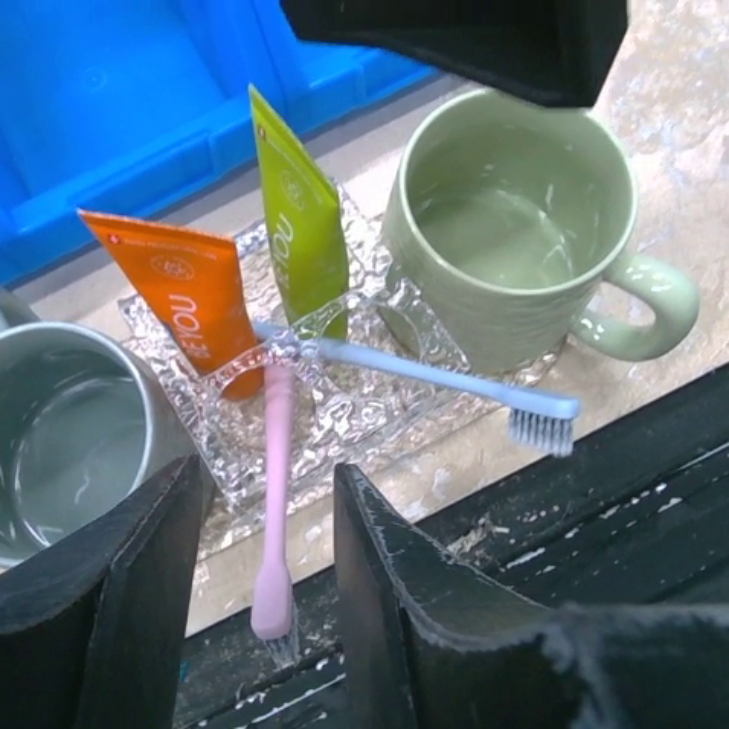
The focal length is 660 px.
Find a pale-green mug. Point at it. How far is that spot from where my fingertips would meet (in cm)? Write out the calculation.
Where the fingertips would meet: at (265, 478), depth ~ 14.8 cm
Pale-green mug: at (511, 202), depth ~ 32.5 cm
Ahead = object depth - fingertip depth = 32.5 - 14.8 = 17.7 cm
Right of the fingertips ~ 11.3 cm
Down from the fingertips ~ -10.7 cm
Distance = sqrt(ahead**2 + right**2 + down**2) = sqrt(17.7**2 + 11.3**2 + (-10.7)**2) = 23.6 cm
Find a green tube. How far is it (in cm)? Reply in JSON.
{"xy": [301, 197], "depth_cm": 20.4}
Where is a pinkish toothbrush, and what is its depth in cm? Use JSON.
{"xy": [273, 618], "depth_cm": 16.5}
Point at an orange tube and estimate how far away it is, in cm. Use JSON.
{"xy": [179, 263], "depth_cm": 19.8}
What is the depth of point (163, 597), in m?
0.108
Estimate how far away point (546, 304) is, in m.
0.244
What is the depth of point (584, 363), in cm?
32.1
